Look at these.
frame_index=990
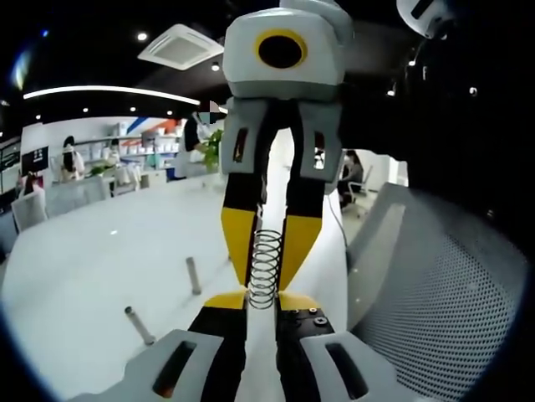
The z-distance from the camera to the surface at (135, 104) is 3.00 meters.
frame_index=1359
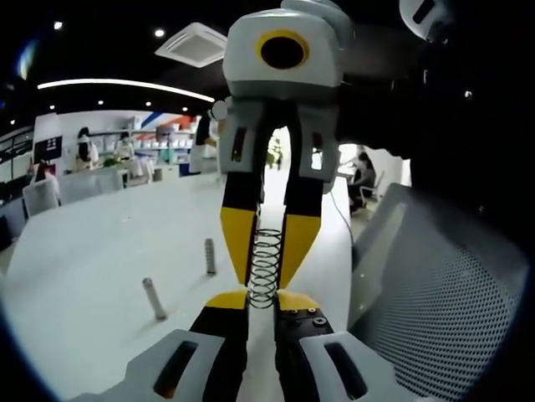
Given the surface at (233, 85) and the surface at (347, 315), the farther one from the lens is the surface at (347, 315).
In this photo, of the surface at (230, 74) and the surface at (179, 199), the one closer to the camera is the surface at (230, 74).
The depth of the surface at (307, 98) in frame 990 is 0.11 meters.
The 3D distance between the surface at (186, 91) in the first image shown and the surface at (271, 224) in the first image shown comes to 4.46 meters.
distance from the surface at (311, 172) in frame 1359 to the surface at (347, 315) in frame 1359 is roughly 0.19 meters
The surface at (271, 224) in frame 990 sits 0.48 meters from the camera.
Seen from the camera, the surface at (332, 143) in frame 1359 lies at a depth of 0.11 meters.
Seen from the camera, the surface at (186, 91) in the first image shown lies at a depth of 3.31 meters.
